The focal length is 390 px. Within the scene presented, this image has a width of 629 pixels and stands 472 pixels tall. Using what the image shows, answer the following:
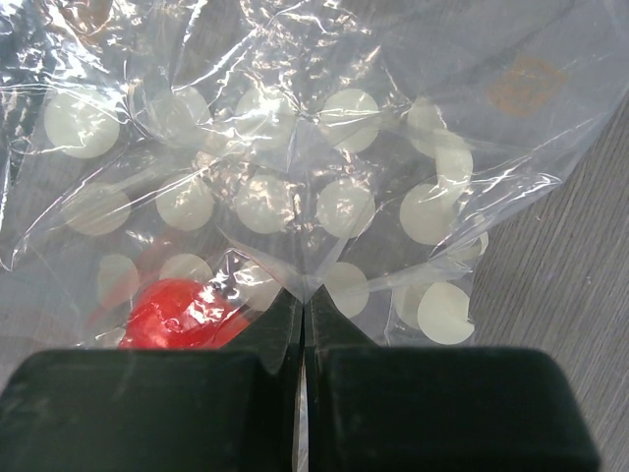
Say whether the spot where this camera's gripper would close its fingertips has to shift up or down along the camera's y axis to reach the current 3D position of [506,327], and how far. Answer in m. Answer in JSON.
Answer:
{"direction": "down", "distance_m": 0.031}

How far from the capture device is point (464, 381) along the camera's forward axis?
0.108 ft

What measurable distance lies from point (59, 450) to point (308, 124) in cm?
18.1

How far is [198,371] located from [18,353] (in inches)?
9.11

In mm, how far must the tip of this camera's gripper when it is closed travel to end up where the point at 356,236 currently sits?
61

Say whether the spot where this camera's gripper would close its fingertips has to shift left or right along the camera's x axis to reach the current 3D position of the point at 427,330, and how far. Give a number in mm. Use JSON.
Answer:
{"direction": "right", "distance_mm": 65}

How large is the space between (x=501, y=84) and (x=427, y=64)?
4.1 cm

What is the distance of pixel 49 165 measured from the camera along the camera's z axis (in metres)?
0.194

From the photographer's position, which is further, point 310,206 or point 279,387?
point 310,206

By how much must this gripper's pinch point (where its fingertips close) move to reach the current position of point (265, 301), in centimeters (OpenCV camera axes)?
(-2.1, 1.4, 5.5)

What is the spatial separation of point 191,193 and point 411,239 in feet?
0.380

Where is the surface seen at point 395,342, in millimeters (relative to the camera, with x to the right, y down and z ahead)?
(46, 55, 206)

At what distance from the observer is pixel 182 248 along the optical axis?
202 mm

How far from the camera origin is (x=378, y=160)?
0.648ft

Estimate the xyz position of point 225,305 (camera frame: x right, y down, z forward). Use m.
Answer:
(-0.043, 0.033, 0.196)

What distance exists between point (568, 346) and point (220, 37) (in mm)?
251

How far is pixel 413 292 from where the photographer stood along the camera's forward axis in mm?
203

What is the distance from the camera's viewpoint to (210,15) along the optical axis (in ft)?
0.618

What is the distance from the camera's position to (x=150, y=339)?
0.585 feet

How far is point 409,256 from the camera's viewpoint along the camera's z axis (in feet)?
0.662

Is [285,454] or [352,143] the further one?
[352,143]

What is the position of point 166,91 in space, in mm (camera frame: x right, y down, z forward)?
(-71, -74, 191)

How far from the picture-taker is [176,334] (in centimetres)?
18.1

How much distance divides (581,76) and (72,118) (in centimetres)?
26.2

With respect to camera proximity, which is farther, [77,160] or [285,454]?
[77,160]
